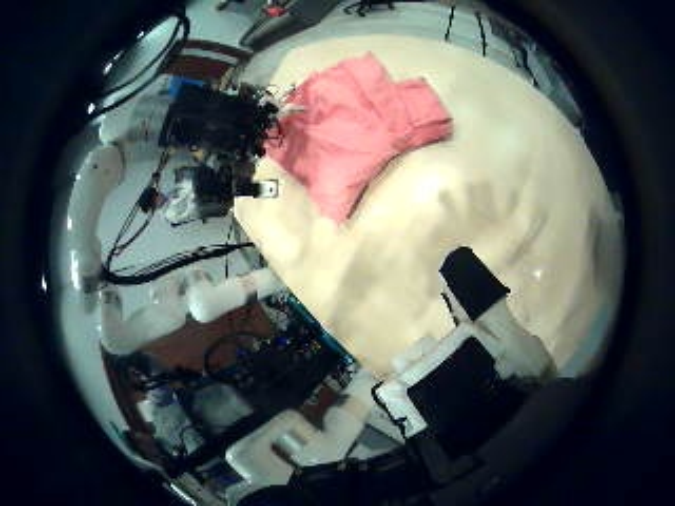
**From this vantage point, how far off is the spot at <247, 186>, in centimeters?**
Depth: 22.7 centimeters.

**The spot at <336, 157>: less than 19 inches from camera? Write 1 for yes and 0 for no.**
1

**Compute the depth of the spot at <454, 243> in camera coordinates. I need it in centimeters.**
Approximately 21.3 centimeters.

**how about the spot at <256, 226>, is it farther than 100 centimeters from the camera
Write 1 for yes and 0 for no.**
0

